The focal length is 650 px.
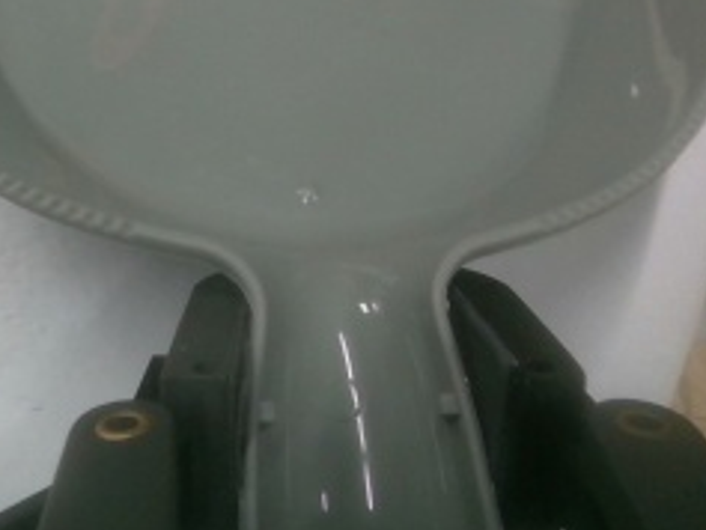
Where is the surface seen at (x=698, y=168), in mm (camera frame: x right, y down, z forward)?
(86, -24, 173)

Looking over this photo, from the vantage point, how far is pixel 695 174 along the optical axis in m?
0.172

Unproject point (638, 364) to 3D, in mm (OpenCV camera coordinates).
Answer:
(61, 22, 146)

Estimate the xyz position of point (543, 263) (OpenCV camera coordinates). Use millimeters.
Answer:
(43, 0, 152)

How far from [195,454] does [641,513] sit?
1.77 inches

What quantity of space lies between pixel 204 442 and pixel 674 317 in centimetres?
12.0

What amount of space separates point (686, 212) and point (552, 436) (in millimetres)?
114

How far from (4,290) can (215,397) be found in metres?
0.095

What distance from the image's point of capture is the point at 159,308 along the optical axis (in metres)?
0.141

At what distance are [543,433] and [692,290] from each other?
10.2 cm

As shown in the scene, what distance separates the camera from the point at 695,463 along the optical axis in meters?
0.065

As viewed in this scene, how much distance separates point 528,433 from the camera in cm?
7.4

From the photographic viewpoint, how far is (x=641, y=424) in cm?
7.1

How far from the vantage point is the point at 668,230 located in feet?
0.534

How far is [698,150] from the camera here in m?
0.175

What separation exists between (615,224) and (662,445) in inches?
4.03

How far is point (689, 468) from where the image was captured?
64mm

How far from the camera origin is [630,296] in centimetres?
15.3
